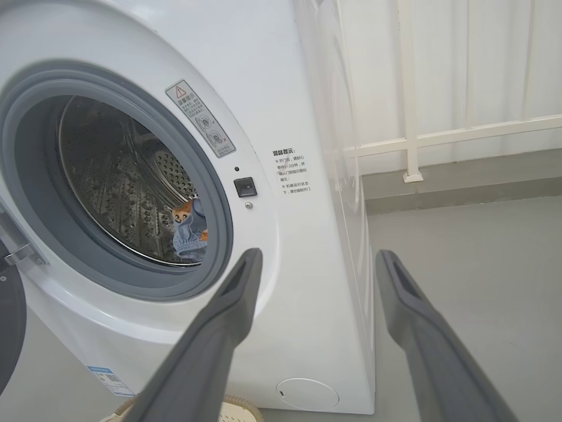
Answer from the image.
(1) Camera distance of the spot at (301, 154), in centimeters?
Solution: 26.4cm
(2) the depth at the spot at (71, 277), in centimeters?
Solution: 47.7cm
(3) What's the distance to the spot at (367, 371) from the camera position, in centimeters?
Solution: 39.9cm
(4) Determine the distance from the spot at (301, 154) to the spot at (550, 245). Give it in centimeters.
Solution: 80.5cm
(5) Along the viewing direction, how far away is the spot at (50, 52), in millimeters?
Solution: 293mm
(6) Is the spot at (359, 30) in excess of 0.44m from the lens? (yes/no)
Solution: yes
